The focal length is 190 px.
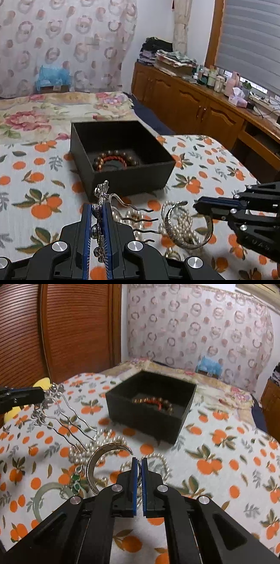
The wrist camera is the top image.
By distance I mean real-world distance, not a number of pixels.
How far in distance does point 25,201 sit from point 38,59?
1970 mm

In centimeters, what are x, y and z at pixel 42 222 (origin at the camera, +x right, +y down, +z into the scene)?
(-11.5, 10.0, 19.5)

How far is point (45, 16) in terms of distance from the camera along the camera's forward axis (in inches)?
59.08

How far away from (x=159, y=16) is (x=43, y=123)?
205.6 centimetres

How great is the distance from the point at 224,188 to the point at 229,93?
1.45 metres

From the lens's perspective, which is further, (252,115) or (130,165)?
(252,115)

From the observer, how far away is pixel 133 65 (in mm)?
2327

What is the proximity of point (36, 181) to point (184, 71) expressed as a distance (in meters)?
1.86

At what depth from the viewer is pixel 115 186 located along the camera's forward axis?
24.9 centimetres

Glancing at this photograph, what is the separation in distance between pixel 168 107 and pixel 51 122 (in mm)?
1246

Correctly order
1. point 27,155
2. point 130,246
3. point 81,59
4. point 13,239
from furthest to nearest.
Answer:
point 81,59 → point 27,155 → point 13,239 → point 130,246

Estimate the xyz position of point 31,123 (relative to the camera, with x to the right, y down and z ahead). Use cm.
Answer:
(-58.7, -10.5, 93.1)

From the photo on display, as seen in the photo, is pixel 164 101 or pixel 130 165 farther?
pixel 164 101

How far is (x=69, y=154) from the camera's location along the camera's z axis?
32.3 cm

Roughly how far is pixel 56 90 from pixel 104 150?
1667mm

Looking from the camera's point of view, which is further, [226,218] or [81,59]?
[81,59]

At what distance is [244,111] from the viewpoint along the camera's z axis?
1.32m

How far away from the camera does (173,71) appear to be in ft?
6.02

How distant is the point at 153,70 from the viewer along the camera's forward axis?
206.4cm

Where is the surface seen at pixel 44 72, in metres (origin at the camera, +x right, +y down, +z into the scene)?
(-0.967, -0.747, 1.782)

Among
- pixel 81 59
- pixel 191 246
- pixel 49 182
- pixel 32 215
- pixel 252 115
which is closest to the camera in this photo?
pixel 32 215

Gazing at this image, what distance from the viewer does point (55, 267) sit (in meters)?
0.06

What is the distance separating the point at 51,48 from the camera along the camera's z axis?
5.663ft
